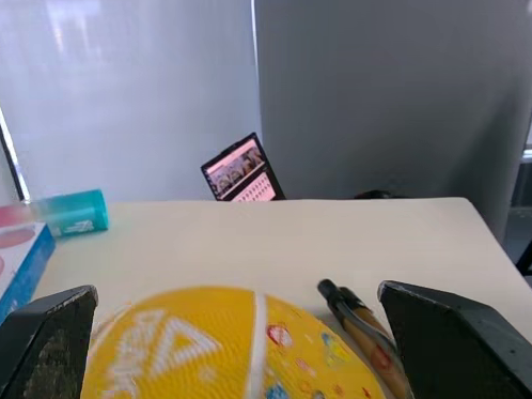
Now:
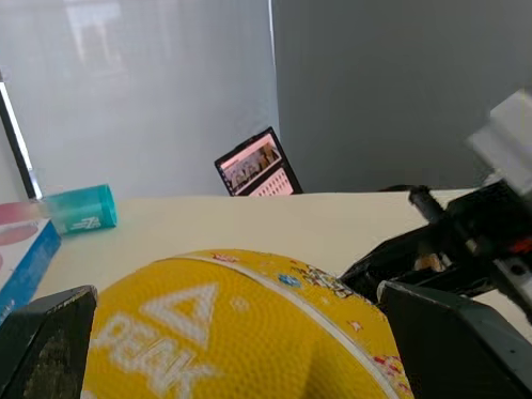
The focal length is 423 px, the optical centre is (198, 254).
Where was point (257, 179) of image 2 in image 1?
[241, 183]
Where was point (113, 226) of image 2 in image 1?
[106, 229]
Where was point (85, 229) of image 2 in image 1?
[79, 232]
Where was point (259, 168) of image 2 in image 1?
[242, 173]
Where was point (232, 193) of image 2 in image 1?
[217, 197]
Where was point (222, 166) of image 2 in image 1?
[208, 171]
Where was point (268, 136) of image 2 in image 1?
[251, 141]
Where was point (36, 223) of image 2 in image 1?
[33, 226]
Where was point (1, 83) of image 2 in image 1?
out of view
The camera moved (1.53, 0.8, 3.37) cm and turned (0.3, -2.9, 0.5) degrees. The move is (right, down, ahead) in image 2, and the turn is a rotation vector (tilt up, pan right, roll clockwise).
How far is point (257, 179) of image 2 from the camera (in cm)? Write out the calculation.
In image 1: (241, 183)
Lens distortion: small
Corrected for the turn = (241, 183) rotated by (-0.3, 2.9, -0.5) degrees = (262, 184)
Disparity in x = 262 − 257 = 5 px, too small to triangulate
Depth by eye ≈ 100.6 cm
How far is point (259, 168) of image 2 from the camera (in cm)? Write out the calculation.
In image 1: (242, 173)
Lens distortion: small
Corrected for the turn = (242, 173) rotated by (-0.3, 2.9, -0.5) degrees = (263, 174)
Disparity in y = 174 − 168 = 6 px, too small to triangulate
Depth by eye ≈ 101.1 cm
